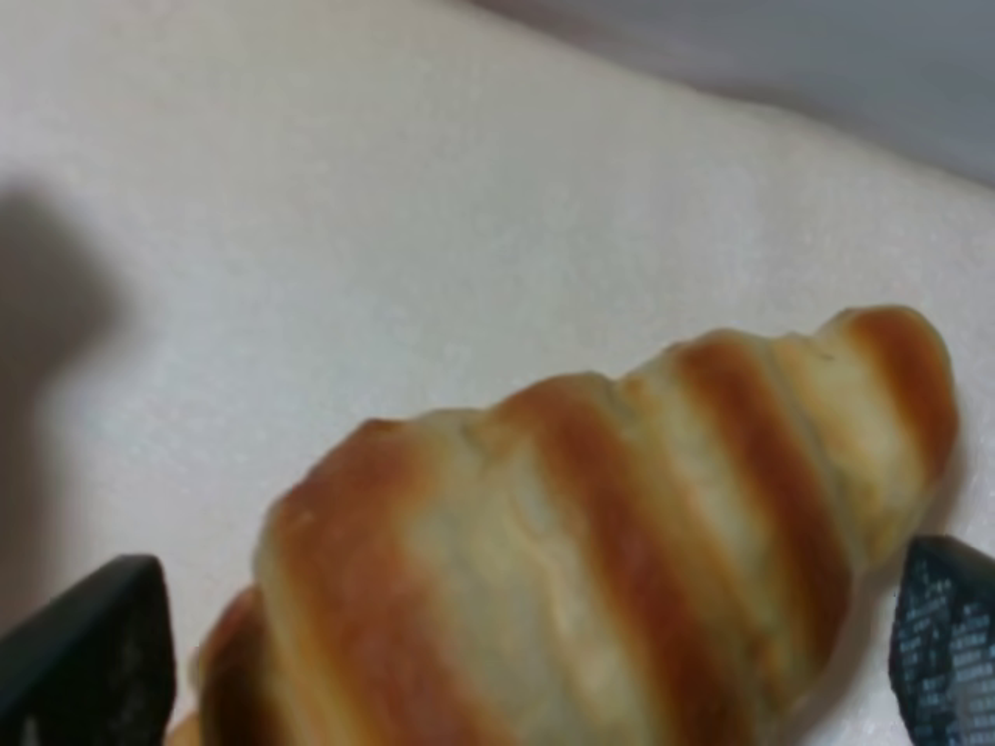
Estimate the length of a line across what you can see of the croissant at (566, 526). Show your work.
True size ≈ 9.5 cm
Edges: (265, 526), (918, 526)
Apparent size = 918 - 265 = 653 px
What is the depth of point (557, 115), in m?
0.186
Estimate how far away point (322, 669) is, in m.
0.116
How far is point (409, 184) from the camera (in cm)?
18.4
